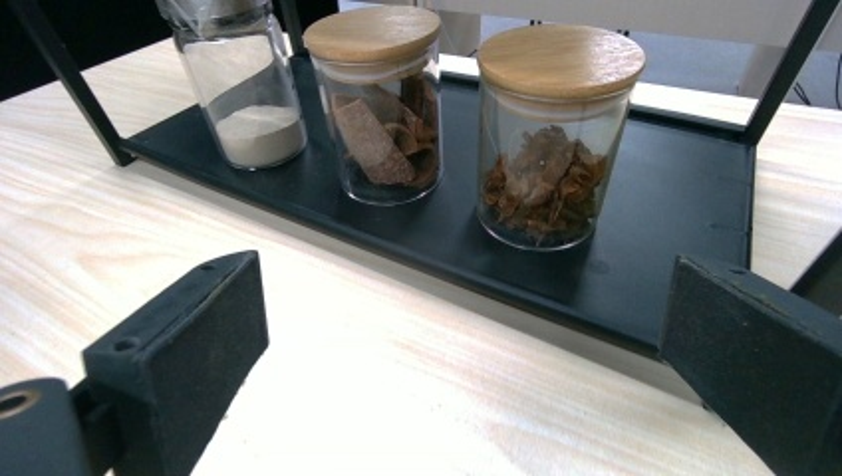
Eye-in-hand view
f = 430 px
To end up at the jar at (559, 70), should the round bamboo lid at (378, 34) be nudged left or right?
right
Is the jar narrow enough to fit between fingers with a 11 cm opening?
Yes.
